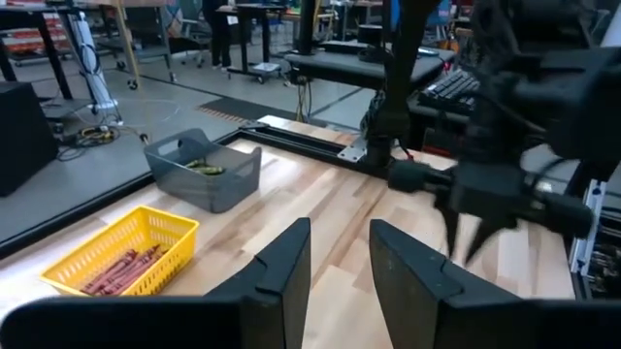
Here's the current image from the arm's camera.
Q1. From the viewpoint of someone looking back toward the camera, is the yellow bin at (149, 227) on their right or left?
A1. right

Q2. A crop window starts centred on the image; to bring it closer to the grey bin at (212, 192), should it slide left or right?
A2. left

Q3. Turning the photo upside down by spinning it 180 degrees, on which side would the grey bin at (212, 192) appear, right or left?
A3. right

